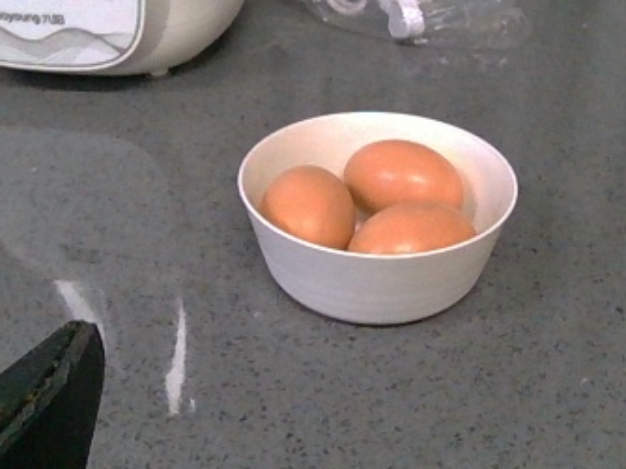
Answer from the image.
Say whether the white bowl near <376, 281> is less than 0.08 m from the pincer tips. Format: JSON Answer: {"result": false}
